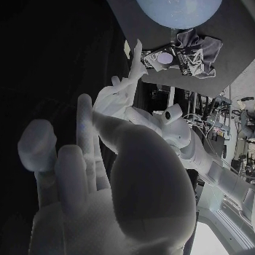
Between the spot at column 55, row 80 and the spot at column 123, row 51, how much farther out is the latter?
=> 62.2 cm
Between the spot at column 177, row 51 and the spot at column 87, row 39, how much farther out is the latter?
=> 13.8 cm
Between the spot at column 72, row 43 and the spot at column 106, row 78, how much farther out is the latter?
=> 38.2 cm
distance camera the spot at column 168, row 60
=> 48.7 cm
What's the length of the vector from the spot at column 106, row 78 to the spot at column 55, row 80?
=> 48.5 cm
